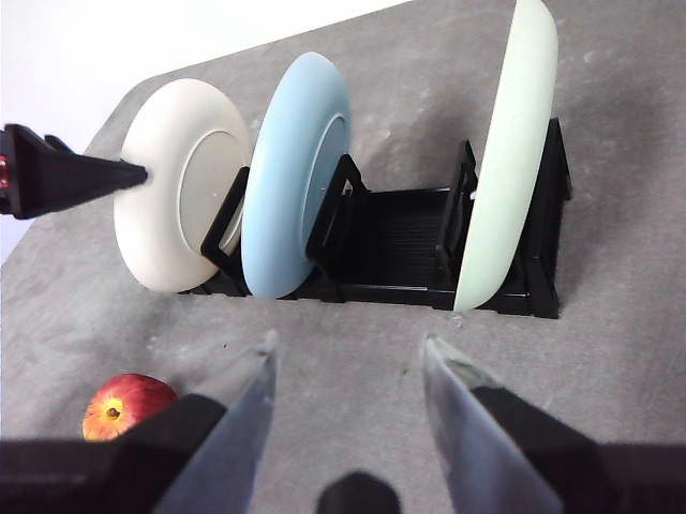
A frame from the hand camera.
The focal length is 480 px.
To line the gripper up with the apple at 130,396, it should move 181 mm left and 180 mm down.
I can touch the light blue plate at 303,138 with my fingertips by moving 30 mm left, 30 mm up and 204 mm forward.
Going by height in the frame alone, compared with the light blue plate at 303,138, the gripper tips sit lower.
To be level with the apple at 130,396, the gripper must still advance 215 mm.
